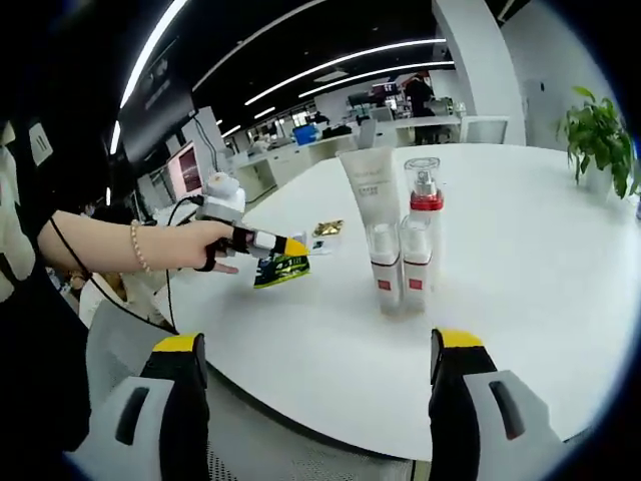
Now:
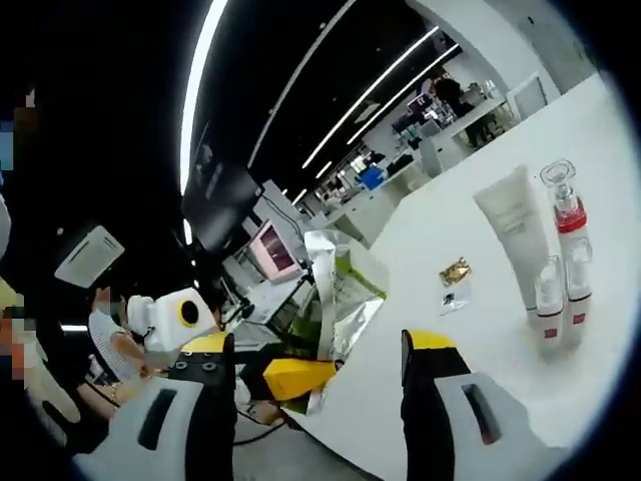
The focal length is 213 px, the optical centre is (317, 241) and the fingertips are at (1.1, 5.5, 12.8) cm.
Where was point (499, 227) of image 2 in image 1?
[355, 186]
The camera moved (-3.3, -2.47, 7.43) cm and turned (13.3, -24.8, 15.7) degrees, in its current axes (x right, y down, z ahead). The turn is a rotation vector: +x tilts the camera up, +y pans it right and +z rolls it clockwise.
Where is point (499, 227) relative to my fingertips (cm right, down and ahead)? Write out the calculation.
Match in image 1: (355, 186)
Lens distortion: too large to triangulate
Depth by eye ≈ 13.5 cm
Right of the camera ≈ 16.0 cm
Down from the camera ≈ -1.2 cm
From the fingertips = (right, down, depth) − fingertips = (16.0, -1.2, 13.5) − (1.1, 5.5, 12.8) = (14.9, -6.7, 0.7) cm
If I closed now, would that point be between the fingertips? no
